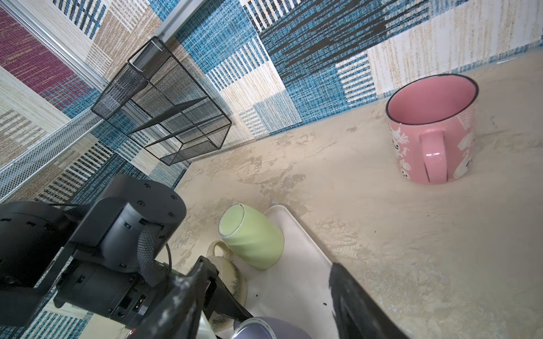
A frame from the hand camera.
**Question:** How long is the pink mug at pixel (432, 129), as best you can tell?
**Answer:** 13.8 cm.

